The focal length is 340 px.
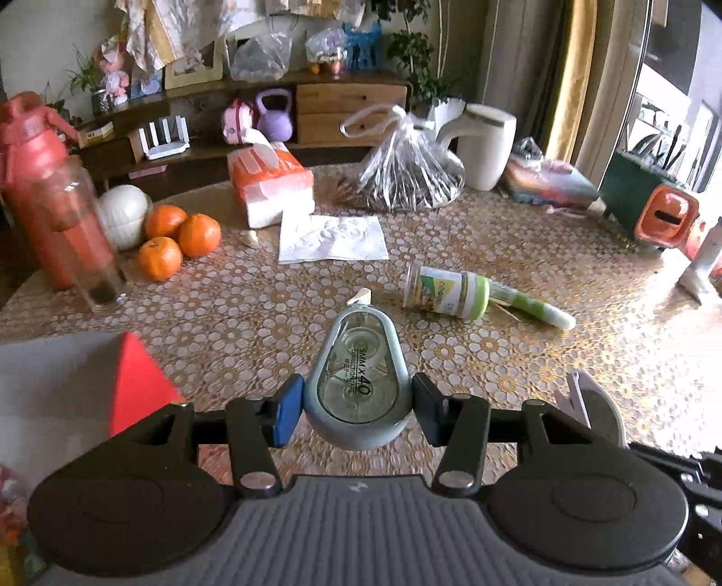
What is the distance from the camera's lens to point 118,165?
1328 millimetres

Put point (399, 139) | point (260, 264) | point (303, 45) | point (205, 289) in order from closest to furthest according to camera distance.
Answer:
1. point (205, 289)
2. point (260, 264)
3. point (399, 139)
4. point (303, 45)

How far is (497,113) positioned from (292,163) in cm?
34.3

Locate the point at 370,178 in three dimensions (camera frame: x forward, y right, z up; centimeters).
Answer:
(44.7, 1.8, 16.9)

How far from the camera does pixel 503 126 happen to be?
1.455 feet

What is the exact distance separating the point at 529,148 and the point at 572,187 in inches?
4.19

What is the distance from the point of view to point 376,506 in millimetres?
53

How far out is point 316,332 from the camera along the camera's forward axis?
1.029 feet

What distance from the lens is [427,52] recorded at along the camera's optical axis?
127.3 centimetres

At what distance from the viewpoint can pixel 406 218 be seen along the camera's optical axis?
454mm

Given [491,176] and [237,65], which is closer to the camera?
[491,176]

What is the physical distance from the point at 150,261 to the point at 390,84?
1388 mm

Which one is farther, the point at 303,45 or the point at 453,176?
the point at 303,45

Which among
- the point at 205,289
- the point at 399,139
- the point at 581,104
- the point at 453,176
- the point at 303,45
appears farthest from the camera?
the point at 303,45

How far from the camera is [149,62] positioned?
1.109 m

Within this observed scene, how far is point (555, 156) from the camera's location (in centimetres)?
127.7

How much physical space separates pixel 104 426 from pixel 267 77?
1.474 m

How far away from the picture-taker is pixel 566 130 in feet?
3.886

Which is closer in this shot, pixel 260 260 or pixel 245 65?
pixel 260 260

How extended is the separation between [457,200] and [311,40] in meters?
1.336

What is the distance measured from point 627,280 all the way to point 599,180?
4.099ft

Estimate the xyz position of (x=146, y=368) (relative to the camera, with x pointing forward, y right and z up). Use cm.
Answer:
(18.1, -13.3, -4.3)

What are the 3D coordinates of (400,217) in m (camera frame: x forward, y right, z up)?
(0.455, 0.058, 0.114)
